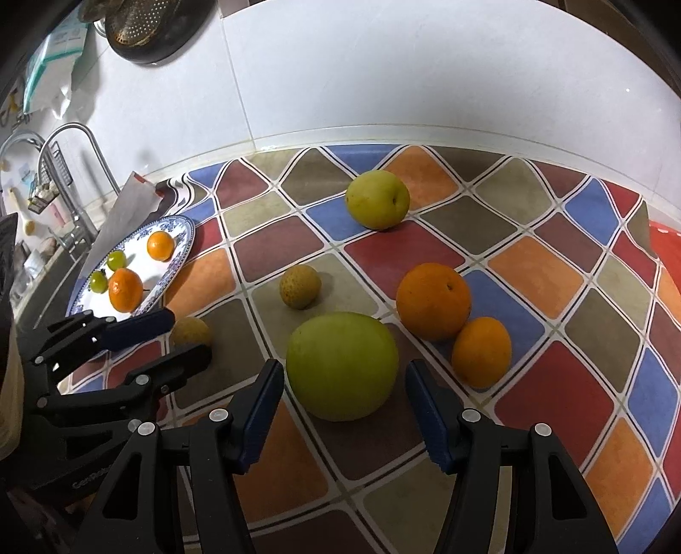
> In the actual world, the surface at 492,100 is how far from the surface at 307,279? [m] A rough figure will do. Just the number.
0.26
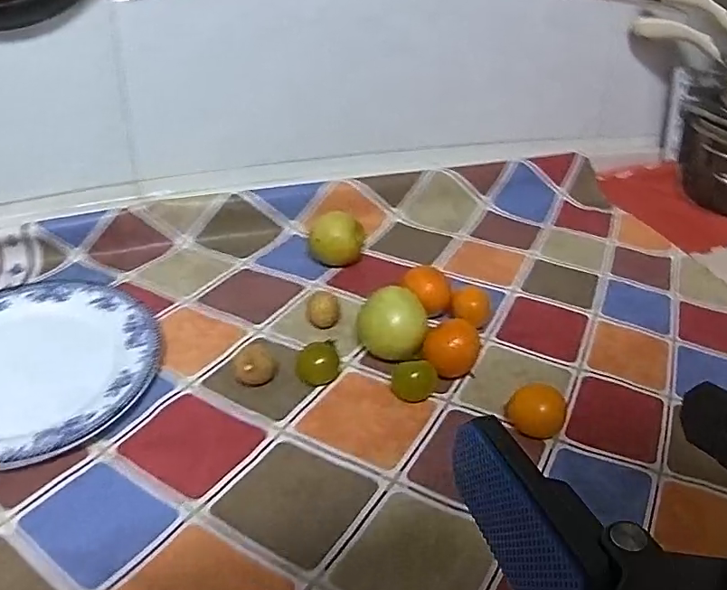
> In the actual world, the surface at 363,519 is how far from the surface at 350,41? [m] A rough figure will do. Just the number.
0.43
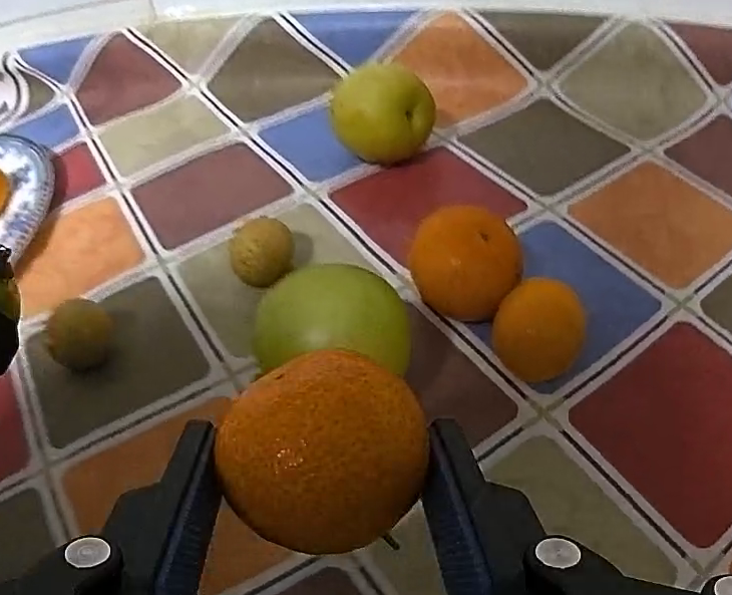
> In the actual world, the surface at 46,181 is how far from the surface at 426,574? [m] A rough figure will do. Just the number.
0.27
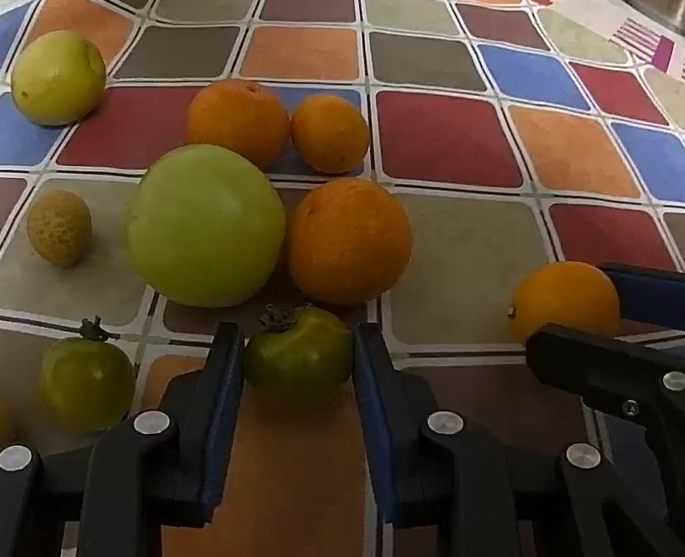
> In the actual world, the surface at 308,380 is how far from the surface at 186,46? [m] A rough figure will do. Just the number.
0.23
